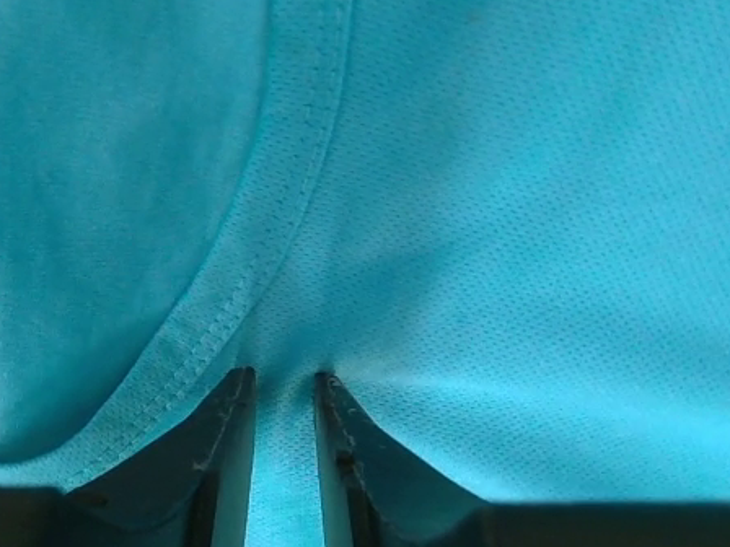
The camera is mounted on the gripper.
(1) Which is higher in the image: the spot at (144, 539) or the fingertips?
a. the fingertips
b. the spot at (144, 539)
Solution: a
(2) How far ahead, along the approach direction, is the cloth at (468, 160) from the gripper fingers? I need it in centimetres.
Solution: 1.7 centimetres.
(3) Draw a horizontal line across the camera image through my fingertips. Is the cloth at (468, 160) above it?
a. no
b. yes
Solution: b
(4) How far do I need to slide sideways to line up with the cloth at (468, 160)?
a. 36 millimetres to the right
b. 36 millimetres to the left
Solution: a
